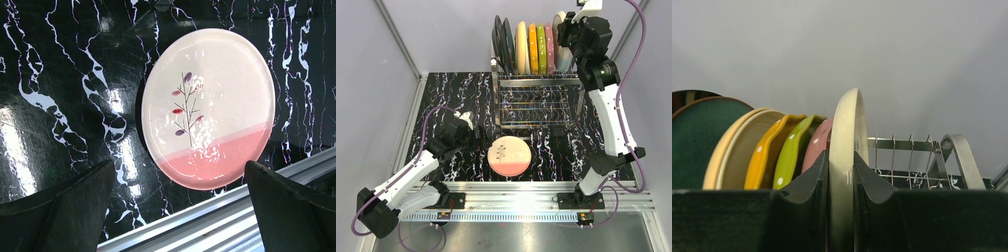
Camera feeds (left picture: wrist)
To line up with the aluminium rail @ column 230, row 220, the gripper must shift right.
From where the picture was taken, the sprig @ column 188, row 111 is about 28.1 cm away.
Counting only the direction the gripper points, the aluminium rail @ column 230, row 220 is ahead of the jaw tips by 4.7 cm.
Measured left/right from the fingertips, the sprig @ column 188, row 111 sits 0.6 cm right.
